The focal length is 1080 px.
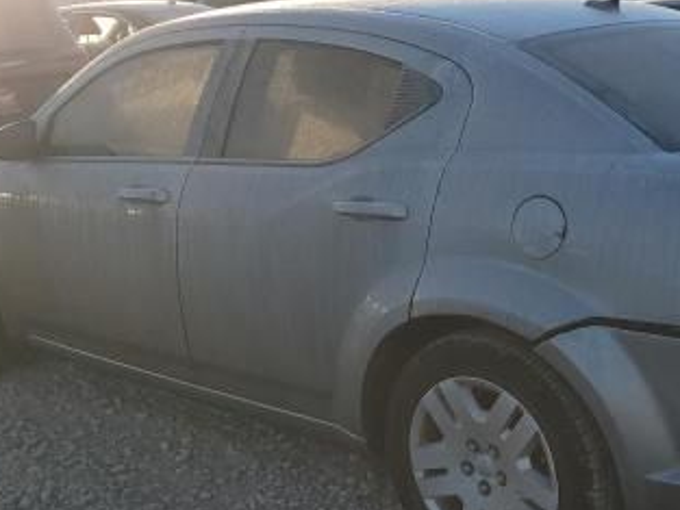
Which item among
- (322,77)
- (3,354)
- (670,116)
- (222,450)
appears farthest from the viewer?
(3,354)

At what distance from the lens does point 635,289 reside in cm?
243

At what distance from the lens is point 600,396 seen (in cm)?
249

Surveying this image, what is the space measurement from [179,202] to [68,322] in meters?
0.88

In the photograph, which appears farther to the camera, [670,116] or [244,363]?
[244,363]

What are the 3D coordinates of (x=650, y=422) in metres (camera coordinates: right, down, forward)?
(0.72, 0.39, 2.45)

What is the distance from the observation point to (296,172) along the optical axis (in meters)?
3.24

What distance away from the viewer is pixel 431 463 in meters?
2.96

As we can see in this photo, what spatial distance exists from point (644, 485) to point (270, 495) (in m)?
1.49

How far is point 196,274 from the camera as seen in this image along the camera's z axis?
352 centimetres

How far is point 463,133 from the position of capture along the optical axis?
2864 mm

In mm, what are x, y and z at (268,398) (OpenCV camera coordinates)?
(-225, 455, 3445)

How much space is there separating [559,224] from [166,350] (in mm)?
1669

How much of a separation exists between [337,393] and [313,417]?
186mm

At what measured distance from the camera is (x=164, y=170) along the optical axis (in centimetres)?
367

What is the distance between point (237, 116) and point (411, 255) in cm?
92

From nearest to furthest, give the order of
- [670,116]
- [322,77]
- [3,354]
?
1. [670,116]
2. [322,77]
3. [3,354]

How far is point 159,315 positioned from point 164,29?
1012 millimetres

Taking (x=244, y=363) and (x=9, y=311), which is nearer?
(x=244, y=363)

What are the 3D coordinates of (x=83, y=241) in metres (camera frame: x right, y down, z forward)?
(-0.90, -0.04, 3.97)

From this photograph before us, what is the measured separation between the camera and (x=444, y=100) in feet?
9.67

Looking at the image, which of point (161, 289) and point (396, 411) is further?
point (161, 289)

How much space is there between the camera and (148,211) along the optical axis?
3679mm
